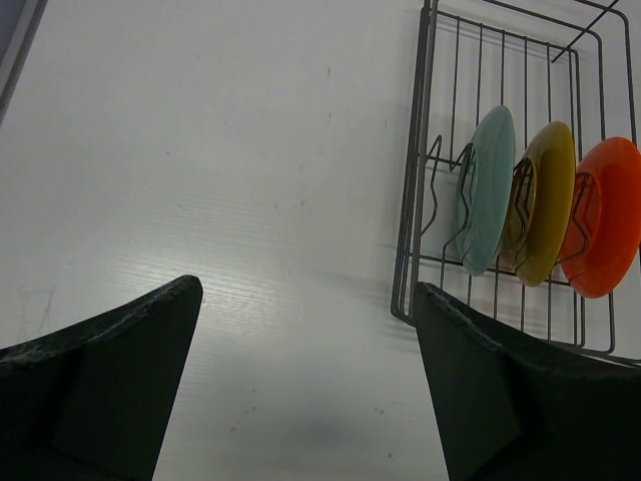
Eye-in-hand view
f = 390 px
estimated 3D distance, the point at (25, 452) to the point at (469, 104) - 19.6 inches
nearer the camera, the point at (378, 377) or the point at (469, 104) - the point at (378, 377)
the point at (640, 181) distance from lens - 12.2 inches
farther target (the point at (63, 323), the point at (25, 452)) - the point at (63, 323)
sensor-to-point at (468, 404) distance - 3.7 inches
